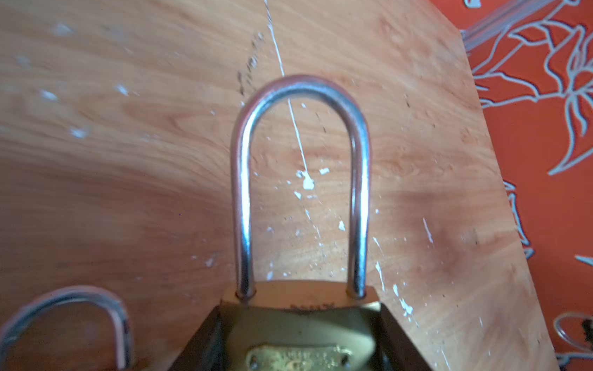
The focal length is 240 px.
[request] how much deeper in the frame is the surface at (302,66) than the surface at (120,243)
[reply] Relative to the camera, the surface at (302,66) is deeper than the surface at (120,243) by 9.6 cm.
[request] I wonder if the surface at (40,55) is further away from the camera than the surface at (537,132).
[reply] no
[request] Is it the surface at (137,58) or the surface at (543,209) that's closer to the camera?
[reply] Weighing the surface at (137,58) against the surface at (543,209) for camera distance, the nearer is the surface at (137,58).
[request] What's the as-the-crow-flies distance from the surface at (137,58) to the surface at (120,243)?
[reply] The straight-line distance between the surface at (137,58) and the surface at (120,243) is 9.0 cm.
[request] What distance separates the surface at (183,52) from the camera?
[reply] The surface at (183,52) appears at a camera distance of 14.2 cm.
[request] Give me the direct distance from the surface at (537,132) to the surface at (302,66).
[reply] The distance from the surface at (537,132) to the surface at (302,66) is 62.1 cm.
